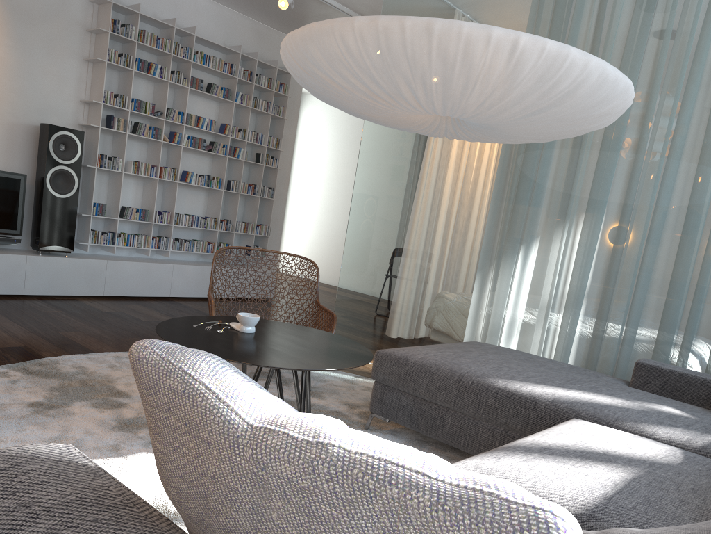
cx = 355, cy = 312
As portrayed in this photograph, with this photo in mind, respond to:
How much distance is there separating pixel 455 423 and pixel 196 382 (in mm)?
2198

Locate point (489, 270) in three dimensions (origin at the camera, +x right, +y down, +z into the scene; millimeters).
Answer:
(832, -267, 3803)

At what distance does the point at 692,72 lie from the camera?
3.07 m

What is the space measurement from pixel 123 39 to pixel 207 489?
17.8 feet

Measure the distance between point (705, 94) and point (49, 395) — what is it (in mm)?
3425

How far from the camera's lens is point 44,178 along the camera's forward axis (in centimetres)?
468

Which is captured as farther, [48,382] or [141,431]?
[48,382]

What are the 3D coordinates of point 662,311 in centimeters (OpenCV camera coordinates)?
(159, -1, 317)

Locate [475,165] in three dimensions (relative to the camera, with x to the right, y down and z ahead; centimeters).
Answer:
(75, -93, 386)

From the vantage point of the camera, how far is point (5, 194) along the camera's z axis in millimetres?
4624

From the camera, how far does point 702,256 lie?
3050mm

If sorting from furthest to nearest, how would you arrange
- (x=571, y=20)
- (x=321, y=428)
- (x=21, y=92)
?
1. (x=21, y=92)
2. (x=571, y=20)
3. (x=321, y=428)

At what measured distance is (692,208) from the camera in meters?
3.08

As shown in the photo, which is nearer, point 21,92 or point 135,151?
point 21,92

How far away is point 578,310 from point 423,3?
2.30 m

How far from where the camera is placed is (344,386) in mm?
3662

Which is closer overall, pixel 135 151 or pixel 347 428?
pixel 347 428

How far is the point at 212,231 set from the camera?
616 cm

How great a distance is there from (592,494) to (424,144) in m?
3.07

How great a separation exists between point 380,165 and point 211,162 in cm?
245

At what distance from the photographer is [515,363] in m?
2.91

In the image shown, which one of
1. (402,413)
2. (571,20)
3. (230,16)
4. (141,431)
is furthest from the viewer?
(230,16)

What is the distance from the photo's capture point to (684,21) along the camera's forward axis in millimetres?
3092
